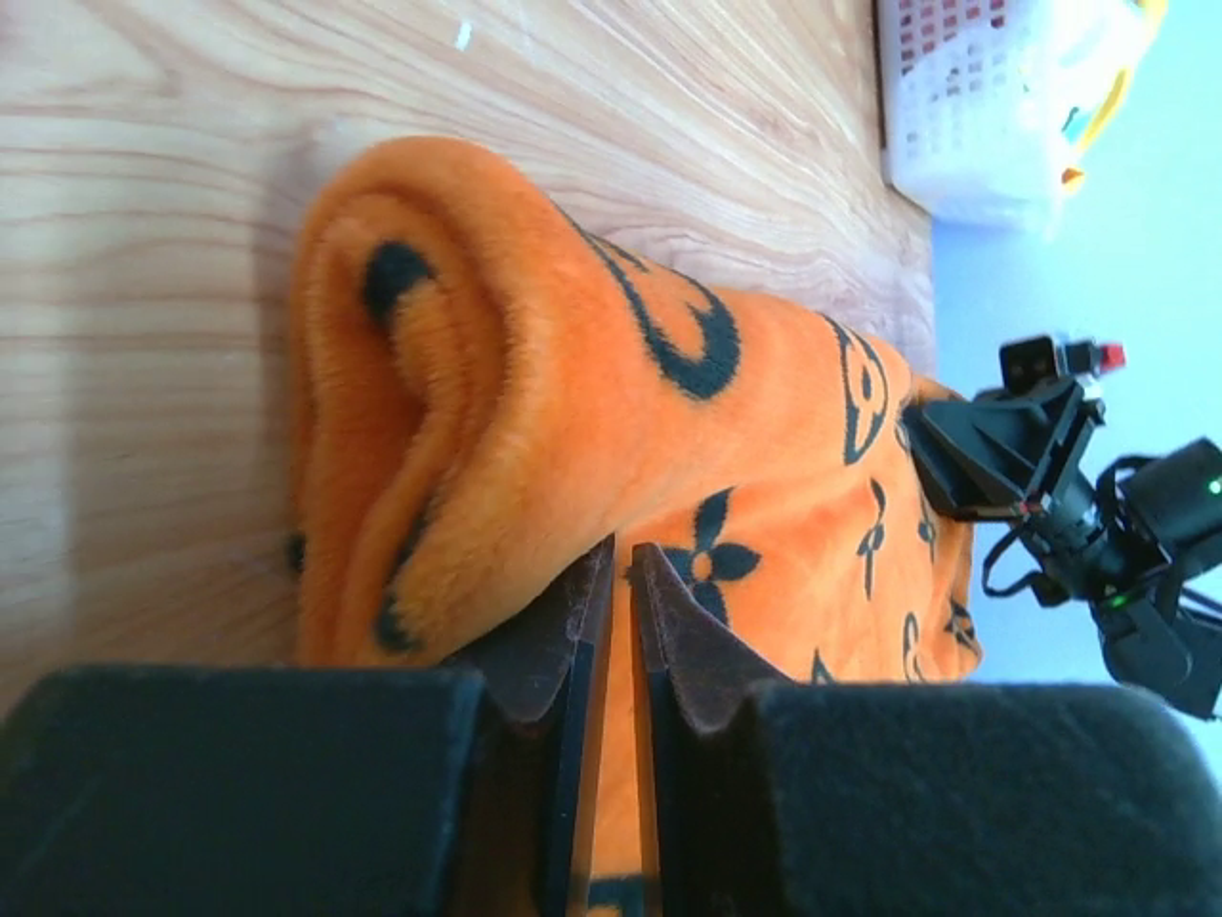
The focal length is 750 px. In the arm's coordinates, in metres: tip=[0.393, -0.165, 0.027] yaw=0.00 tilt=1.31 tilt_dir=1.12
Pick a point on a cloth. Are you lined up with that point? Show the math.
Cloth: pixel (520, 390)
Where the gripper would land if lowered vertically: (537, 559)
Gap right in the picture ≈ -0.062 m
Gap up in the picture ≈ 0.015 m
Picture right, in the arm's axes = (cos(yaw), sin(yaw)) = (cos(0.00), sin(0.00)) = (1.000, 0.000)
Picture up, in the arm's axes = (-sin(yaw), cos(yaw)) = (0.000, 1.000)
Move = gap right · picture right + gap up · picture up = -0.062 · (1.000, 0.000) + 0.015 · (0.000, 1.000) = (-0.062, 0.015) m
Target = tip + move = (0.393, -0.165) + (-0.062, 0.015) = (0.331, -0.150) m
Length of the move = √((-0.062)² + 0.015²) = 0.064 m
Lined up (within 0.02 m)? 0.064 ≥ 0.02, so no
